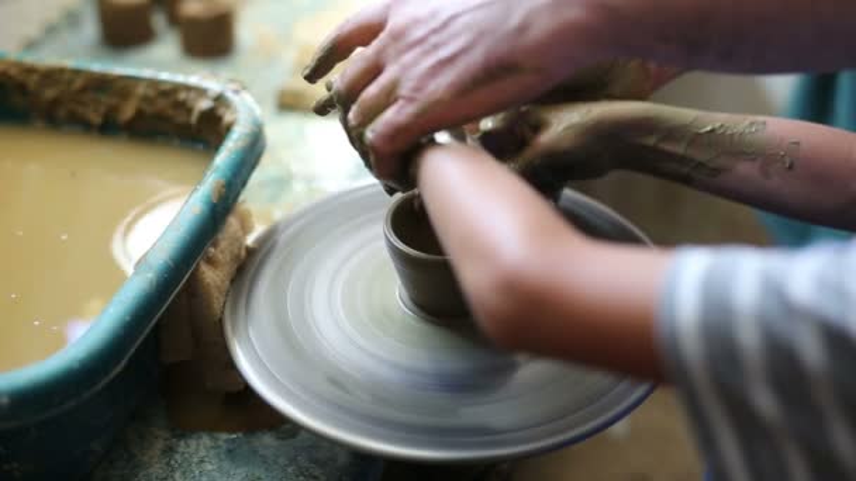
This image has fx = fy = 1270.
1. The potter's wheel is how far from the camera? Answer in a sentence.
The potter's wheel is at a depth of 0.887 m.
